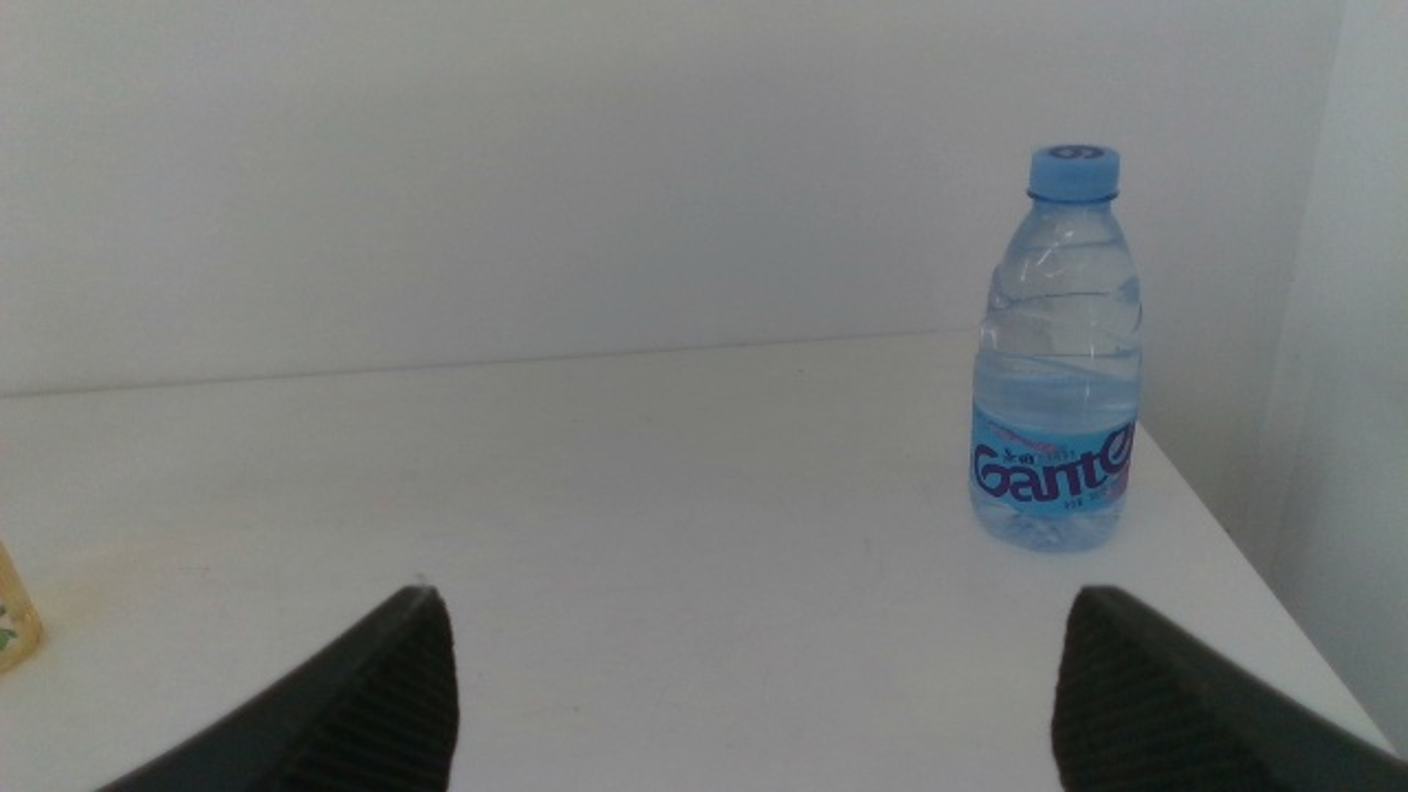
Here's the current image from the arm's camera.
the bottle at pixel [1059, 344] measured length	6.3 inches.
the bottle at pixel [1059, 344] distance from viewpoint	14.9 inches.
